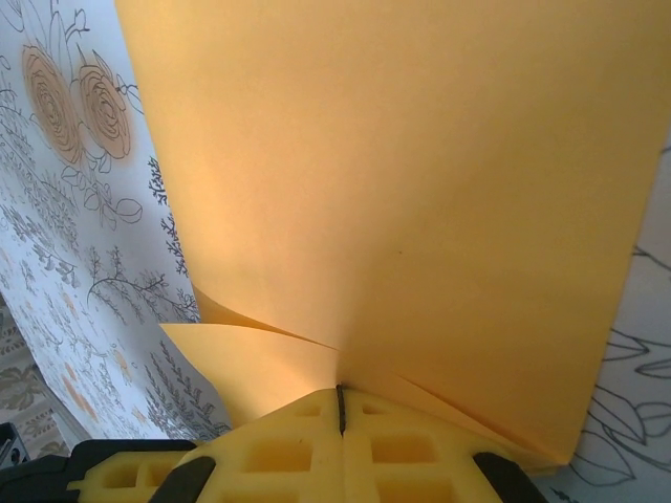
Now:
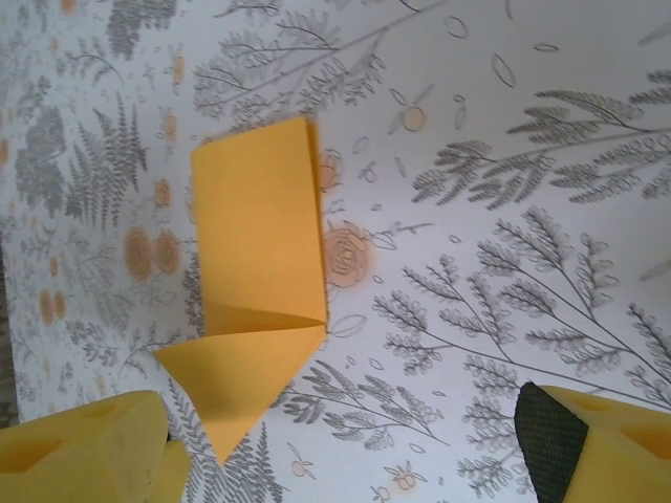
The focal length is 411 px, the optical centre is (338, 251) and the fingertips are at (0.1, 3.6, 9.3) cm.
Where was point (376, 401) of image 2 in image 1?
out of view
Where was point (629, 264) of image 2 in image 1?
out of view
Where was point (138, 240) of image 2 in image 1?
[46, 79]
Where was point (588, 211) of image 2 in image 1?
out of view
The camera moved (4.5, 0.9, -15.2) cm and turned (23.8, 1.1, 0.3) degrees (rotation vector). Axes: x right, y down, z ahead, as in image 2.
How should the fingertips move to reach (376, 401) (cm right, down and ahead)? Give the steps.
In image 1: out of view, so can't triangulate
Depth ≈ 17.7 cm
Right of the camera = (x - centre x) × depth / focal length = (376 - 338) × 17.7 / 411 = 1.6 cm
Down from the camera = (y - centre y) × depth / focal length = (401 - 251) × 17.7 / 411 = 6.5 cm
Offset = (right, down, depth) - fingertips = (1.6, 6.5, 17.7) - (0.1, 3.6, 9.3) = (1.5, 2.9, 8.4) cm
If I closed now, would that point be between the fingertips? no
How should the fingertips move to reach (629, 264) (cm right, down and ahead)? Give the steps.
In image 1: out of view, so can't triangulate
Depth ≈ 11.8 cm
Right of the camera = (x - centre x) × depth / focal length = (629 - 338) × 11.8 / 411 = 8.4 cm
Down from the camera = (y - centre y) × depth / focal length = (264 - 251) × 11.8 / 411 = 0.4 cm
Offset = (right, down, depth) - fingertips = (8.4, 0.4, 11.8) - (0.1, 3.6, 9.3) = (8.3, -3.2, 2.5) cm
If I closed now, would that point be between the fingertips? no
